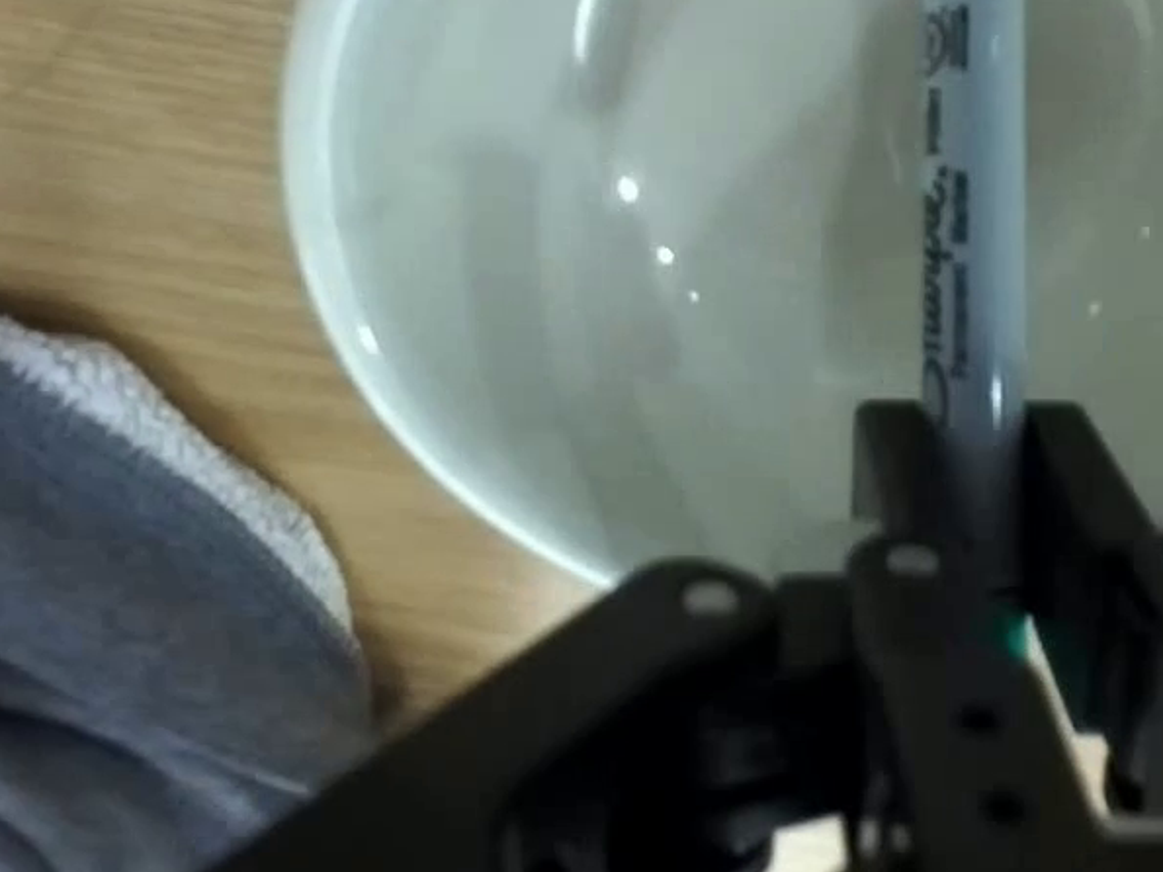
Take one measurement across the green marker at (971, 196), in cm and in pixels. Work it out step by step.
Physical span ~ 1.2 cm
Edge pixels: (921, 196), (1025, 196)
Apparent span = 1025 - 921 = 104 px
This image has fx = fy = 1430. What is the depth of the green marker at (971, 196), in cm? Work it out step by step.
Depth = focal length * physical span / apparent span = 1430 * 1.2 / 104 = 16.5 cm
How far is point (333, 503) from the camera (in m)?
0.271
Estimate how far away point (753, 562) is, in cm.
19.9
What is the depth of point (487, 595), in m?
0.284
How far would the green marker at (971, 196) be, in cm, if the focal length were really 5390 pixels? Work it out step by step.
Depth = focal length * physical span / apparent span = 5390 * 1.2 / 104 = 62.2 cm
